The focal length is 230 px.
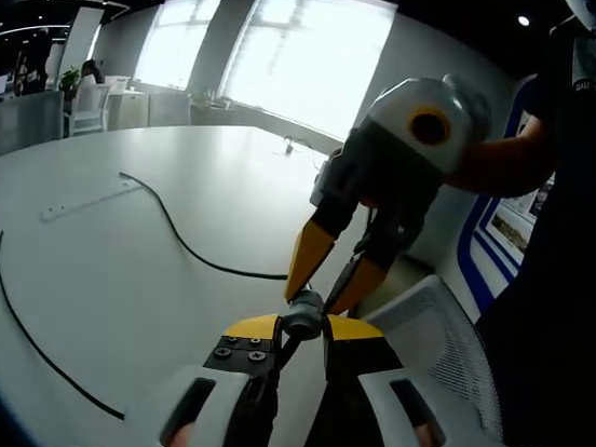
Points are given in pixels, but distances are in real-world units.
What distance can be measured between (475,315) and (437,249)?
1062 mm

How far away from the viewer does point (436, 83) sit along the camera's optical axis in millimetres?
105

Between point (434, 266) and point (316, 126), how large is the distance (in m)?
2.07

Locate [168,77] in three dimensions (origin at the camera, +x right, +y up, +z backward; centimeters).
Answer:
(-223.6, 247.7, -285.2)

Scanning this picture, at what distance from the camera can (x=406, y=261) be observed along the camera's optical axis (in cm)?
237.1

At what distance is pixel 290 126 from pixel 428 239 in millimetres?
1963

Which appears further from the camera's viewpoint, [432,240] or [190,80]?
[190,80]

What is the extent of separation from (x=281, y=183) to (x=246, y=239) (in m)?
0.45

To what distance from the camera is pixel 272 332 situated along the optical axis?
3.75 inches

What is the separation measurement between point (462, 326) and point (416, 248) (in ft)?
7.78

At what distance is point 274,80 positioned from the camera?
2341 millimetres

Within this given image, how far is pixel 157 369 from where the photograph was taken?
0.19 m

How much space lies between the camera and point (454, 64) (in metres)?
1.49

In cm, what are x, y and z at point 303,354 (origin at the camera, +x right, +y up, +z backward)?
(0.8, -18.9, -29.0)

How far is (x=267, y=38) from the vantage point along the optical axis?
2.17m

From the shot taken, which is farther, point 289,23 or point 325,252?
point 289,23

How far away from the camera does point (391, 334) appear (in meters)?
0.31

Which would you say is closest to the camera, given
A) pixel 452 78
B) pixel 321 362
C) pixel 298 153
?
pixel 452 78

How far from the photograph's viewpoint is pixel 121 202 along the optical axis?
16.17 inches

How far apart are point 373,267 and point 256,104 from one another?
9.442 ft

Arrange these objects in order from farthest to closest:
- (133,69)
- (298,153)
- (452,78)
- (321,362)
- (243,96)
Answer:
1. (133,69)
2. (243,96)
3. (298,153)
4. (321,362)
5. (452,78)

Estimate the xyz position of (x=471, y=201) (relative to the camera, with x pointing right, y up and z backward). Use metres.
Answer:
(1.727, 0.202, -1.790)
